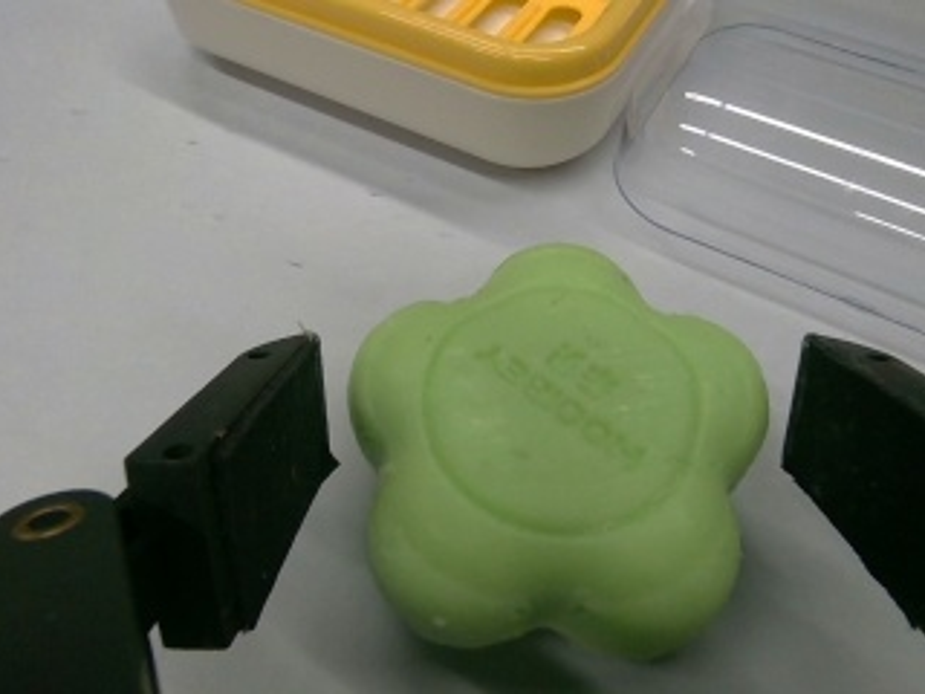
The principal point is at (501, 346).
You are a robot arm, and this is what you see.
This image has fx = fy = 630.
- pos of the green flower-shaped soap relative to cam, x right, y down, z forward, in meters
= (0.007, 0.013, 0.085)
